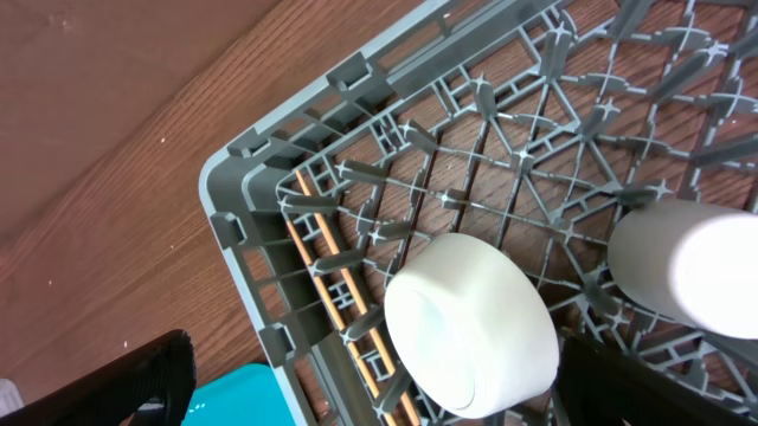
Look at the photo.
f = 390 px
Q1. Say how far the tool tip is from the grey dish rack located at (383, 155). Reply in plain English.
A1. It's 26.4 centimeters.

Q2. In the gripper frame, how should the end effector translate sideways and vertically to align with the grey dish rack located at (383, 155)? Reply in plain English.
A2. It's 0.5 centimeters right and 2.7 centimeters down.

